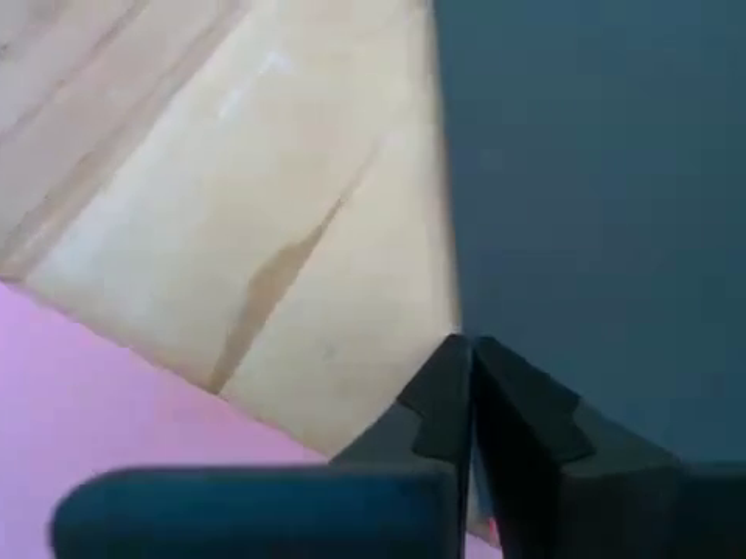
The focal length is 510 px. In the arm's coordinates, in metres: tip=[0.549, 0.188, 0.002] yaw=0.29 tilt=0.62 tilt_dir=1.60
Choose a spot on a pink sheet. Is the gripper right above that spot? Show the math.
Pink sheet: at (56, 410)
Where the gripper would land: (471, 367)
Gap right in the image ~ -0.081 m
Gap up in the image ~ -0.009 m
Image right, in the arm's axes = (cos(yaw), sin(yaw)) = (cos(0.29), sin(0.29)) = (0.958, 0.286)
Image up, in the arm's axes = (-sin(yaw), cos(yaw)) = (-0.286, 0.958)
Move = gap right * image right + gap up * image up = -0.081 * (0.958, 0.286) + (-0.009) * (-0.286, 0.958) = (-0.075, -0.032) m
Target = tip + move = (0.549, 0.188) + (-0.075, -0.032) = (0.474, 0.156) m
Distance to move = sqrt((-0.075)**2 + (-0.032)**2) = 0.082 m
Lined up (within 0.02 m)? 0.082 >= 0.02, so no
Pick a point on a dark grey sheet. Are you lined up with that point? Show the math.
Dark grey sheet: at (687, 132)
Where the gripper would land: (471, 367)
Gap right in the image ~ 0.059 m
Gap up in the image ~ 0.063 m
Image right, in the arm's axes = (cos(yaw), sin(yaw)) = (cos(0.29), sin(0.29)) = (0.958, 0.286)
Image up, in the arm's axes = (-sin(yaw), cos(yaw)) = (-0.286, 0.958)
Move = gap right * image right + gap up * image up = 0.059 * (0.958, 0.286) + 0.063 * (-0.286, 0.958) = (0.039, 0.077) m
Target = tip + move = (0.549, 0.188) + (0.039, 0.077) = (0.588, 0.265) m
Distance to move = sqrt(0.039**2 + 0.077**2) = 0.086 m
Lined up (within 0.02 m)? 0.086 >= 0.02, so no
